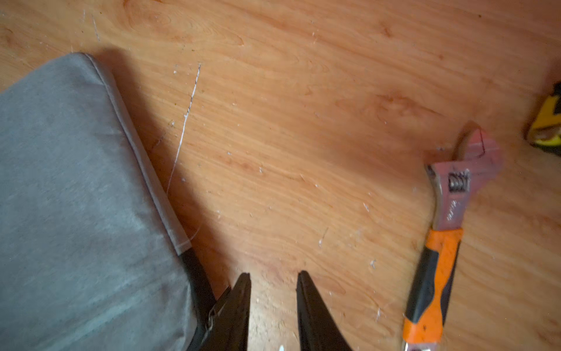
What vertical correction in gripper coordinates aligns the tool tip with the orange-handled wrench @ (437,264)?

Down 0.06 meters.

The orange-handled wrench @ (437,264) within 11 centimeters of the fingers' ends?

no

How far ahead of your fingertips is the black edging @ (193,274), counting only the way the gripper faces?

Roughly 0.06 meters.

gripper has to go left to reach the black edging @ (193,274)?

yes

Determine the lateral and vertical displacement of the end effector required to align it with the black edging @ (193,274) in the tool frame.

Left 0.08 meters, then down 0.07 meters.

